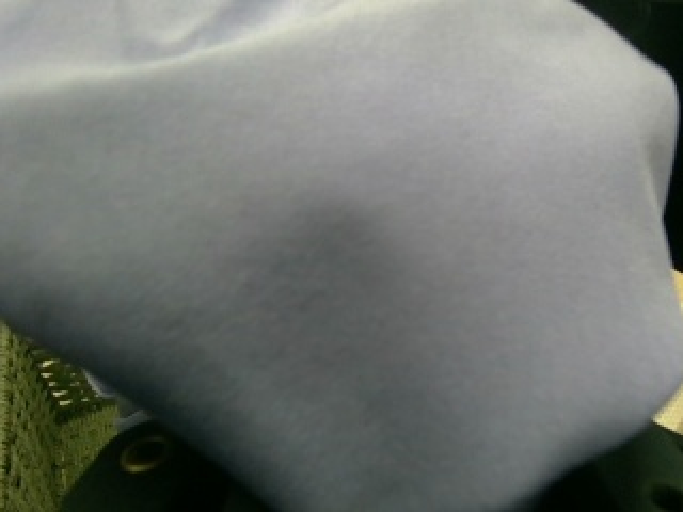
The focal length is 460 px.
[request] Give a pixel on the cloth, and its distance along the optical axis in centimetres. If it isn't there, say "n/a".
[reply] column 321, row 246, 5cm
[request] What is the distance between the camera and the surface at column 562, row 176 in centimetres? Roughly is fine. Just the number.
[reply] 5
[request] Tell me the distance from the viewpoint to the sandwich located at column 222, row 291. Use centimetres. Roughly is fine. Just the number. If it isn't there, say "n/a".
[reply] n/a
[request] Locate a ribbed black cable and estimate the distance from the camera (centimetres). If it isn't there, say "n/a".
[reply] n/a
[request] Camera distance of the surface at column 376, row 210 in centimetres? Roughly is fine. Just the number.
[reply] 5
